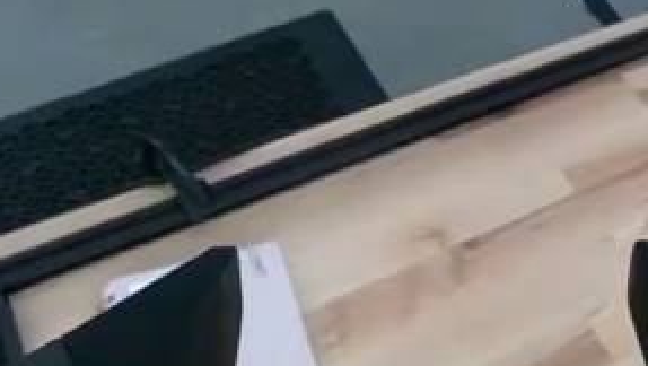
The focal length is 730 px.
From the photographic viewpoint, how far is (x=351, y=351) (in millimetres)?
528

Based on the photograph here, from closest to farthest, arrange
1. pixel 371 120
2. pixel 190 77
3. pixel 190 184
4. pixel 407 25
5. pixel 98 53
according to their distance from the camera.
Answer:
1. pixel 190 184
2. pixel 371 120
3. pixel 190 77
4. pixel 98 53
5. pixel 407 25

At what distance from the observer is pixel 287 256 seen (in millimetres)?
559

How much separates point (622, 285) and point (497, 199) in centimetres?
11.8

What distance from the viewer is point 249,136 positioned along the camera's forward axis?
0.929 meters

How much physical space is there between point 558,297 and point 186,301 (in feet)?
1.700

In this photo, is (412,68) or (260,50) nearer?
(260,50)

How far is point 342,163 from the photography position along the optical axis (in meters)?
0.592

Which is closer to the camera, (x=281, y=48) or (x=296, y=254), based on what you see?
(x=296, y=254)

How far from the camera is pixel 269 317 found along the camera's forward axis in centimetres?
53.0

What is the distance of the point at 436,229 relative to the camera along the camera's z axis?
1.900 feet

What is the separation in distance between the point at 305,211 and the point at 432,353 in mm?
145

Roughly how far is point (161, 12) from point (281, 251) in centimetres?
137.2

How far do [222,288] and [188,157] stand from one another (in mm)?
835

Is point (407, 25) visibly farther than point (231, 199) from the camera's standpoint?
Yes

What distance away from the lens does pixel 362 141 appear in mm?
604

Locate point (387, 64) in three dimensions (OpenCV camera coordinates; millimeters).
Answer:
(155, -289, 1764)

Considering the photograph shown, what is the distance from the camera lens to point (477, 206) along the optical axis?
59.2cm

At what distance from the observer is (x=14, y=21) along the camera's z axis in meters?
1.740

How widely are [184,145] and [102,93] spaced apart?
13.1cm

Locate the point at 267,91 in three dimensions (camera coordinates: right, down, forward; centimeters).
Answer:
(-7.3, -12.1, 96.5)

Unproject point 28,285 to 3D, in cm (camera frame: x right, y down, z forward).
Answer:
(-20.6, 7.1, 52.8)

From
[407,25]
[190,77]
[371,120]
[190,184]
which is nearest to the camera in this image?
[190,184]
